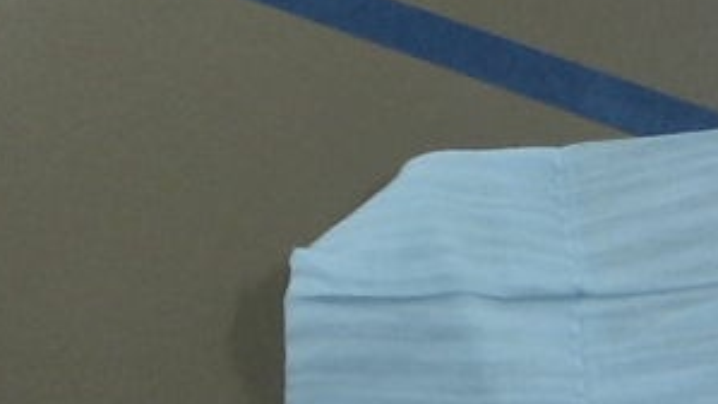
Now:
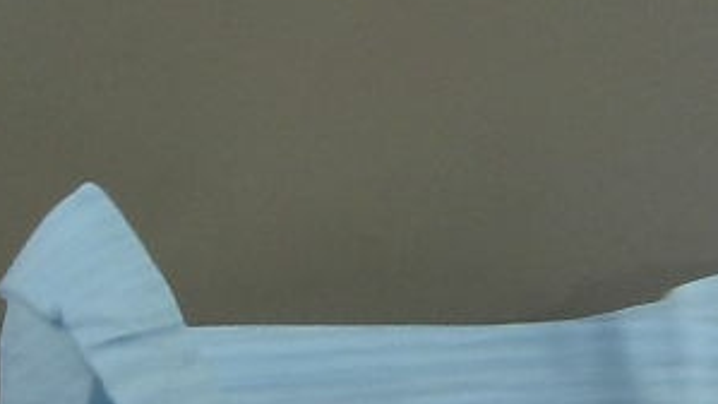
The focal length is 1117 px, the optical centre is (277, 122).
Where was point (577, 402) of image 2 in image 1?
out of view
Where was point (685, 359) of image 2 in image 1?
out of view
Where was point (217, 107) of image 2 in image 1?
out of view
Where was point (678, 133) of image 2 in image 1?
out of view
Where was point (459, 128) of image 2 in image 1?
out of view
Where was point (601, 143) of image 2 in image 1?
out of view
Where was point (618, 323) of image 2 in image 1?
out of view
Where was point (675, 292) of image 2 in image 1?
out of view
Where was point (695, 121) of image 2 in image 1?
out of view
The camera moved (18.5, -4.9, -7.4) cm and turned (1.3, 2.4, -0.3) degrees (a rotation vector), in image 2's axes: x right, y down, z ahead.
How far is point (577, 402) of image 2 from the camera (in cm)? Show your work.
In image 1: out of view, so can't triangulate
Depth by eye ~ 28.2 cm
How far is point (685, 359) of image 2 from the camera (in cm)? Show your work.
In image 1: out of view, so can't triangulate
Depth by eye ~ 28.9 cm
